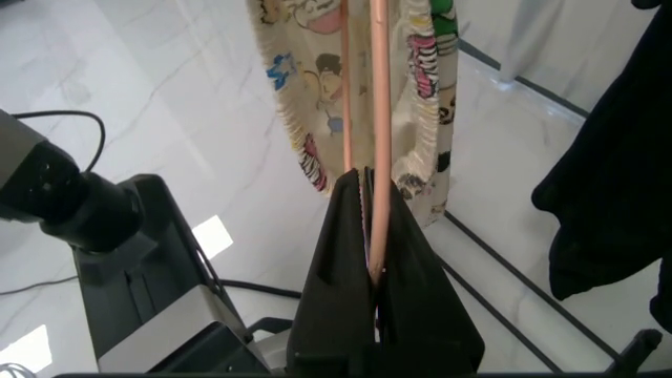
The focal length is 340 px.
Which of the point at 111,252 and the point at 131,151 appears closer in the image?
the point at 111,252

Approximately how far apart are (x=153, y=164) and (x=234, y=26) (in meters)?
1.049

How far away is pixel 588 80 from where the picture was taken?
1.267 m

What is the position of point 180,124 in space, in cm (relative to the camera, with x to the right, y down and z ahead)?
(-72.1, -30.8, 159.5)

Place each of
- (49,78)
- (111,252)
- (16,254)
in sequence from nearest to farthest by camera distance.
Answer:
(111,252) → (16,254) → (49,78)

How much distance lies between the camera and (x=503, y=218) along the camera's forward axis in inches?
45.50

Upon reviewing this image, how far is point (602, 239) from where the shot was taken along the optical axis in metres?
0.510

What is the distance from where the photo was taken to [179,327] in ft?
1.216

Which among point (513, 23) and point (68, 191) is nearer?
point (68, 191)

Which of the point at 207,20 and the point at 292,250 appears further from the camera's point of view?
the point at 207,20

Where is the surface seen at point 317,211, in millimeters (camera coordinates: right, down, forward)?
(-57, 82, 1261)

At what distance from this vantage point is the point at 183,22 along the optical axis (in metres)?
2.120

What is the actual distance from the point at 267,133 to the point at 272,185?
11.11 inches

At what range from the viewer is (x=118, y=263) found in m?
0.426

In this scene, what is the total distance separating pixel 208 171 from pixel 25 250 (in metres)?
0.772

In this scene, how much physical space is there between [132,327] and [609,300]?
3.946 ft

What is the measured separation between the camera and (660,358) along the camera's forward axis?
34.18 inches

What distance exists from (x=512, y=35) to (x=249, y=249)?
1.340 metres

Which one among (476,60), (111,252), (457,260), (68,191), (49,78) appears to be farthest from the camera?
(49,78)

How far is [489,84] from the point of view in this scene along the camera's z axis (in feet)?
4.975

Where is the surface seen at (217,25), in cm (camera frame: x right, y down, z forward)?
(-70.1, -100.0, 205.4)

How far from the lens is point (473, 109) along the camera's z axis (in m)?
1.450

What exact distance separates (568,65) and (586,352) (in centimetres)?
103.6
